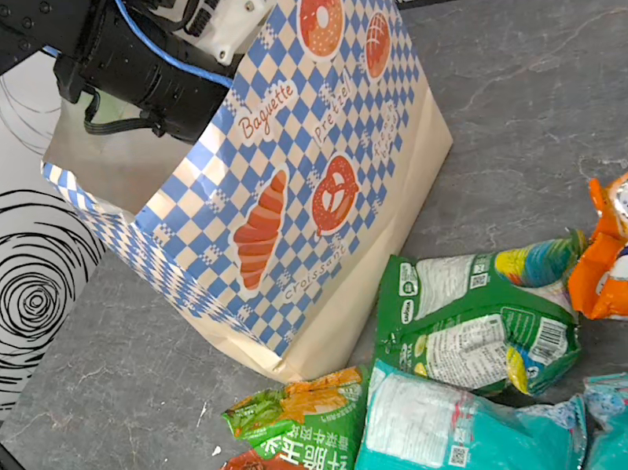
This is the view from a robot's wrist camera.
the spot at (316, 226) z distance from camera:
37.0 centimetres
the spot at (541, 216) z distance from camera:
48.3 centimetres
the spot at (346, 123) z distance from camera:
37.6 centimetres
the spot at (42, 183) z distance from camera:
74.7 centimetres
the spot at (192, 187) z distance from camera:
28.7 centimetres
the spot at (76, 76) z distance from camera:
33.6 centimetres
